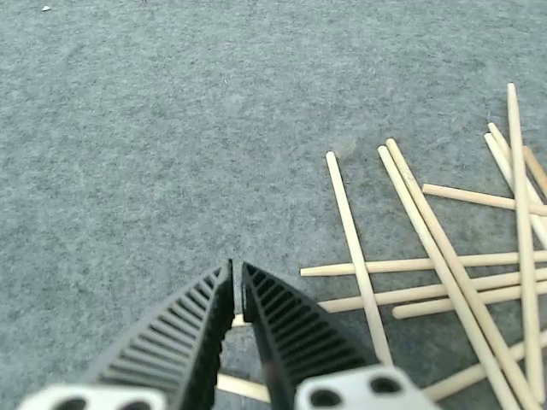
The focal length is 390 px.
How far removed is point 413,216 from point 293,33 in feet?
0.590

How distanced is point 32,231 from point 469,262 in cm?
22.1

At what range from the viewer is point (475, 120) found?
232 millimetres

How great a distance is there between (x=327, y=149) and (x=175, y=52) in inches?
5.88

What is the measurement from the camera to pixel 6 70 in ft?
0.973

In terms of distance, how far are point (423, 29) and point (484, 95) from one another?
0.079 m

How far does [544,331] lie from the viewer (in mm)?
153

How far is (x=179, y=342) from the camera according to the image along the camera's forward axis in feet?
0.301

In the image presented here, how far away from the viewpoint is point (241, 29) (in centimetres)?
30.5

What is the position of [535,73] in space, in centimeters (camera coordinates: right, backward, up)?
(17.1, -25.2, 9.0)

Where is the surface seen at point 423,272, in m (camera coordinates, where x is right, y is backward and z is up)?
(0.071, -0.182, -0.029)

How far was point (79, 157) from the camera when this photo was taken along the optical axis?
236 millimetres

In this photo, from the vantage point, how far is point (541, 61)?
25.9 cm

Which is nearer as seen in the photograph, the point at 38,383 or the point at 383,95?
the point at 38,383

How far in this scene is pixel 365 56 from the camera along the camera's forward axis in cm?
27.5

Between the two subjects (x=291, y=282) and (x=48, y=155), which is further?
(x=48, y=155)

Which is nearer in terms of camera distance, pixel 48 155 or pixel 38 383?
pixel 38 383

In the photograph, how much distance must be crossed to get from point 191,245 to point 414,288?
0.108 m

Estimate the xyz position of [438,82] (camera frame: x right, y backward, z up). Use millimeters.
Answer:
(107, -252, 84)

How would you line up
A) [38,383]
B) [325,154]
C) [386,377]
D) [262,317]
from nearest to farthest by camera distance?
[386,377] → [262,317] → [38,383] → [325,154]

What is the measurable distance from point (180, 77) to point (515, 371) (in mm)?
256

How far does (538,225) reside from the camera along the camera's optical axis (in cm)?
18.7

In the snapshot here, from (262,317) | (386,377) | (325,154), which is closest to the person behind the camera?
(386,377)
